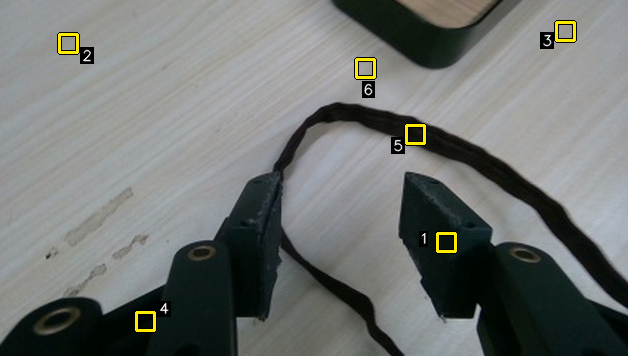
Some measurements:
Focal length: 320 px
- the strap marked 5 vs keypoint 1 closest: Keypoint 1
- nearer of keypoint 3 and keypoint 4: Keypoint 4
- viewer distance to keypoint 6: 7.4 inches
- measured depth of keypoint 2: 8.1 inches
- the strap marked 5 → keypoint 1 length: 4.0 inches
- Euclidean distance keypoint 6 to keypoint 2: 7.5 inches
